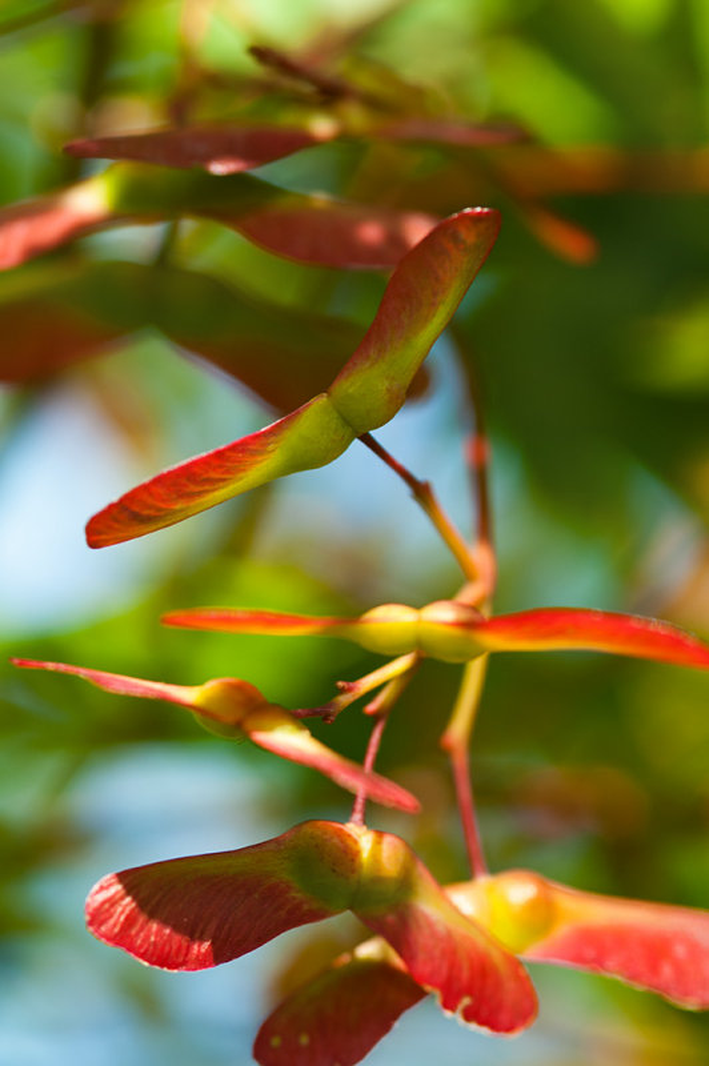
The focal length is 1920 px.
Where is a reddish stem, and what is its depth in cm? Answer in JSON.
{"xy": [460, 757], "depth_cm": 12.7}
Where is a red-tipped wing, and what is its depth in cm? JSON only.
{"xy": [225, 897], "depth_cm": 10.3}
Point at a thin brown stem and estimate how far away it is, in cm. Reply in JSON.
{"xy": [477, 491], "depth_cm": 13.3}
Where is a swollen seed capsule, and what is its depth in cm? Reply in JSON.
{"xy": [449, 630], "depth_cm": 10.7}
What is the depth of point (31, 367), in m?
0.14
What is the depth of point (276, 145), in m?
0.12
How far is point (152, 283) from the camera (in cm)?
13.3
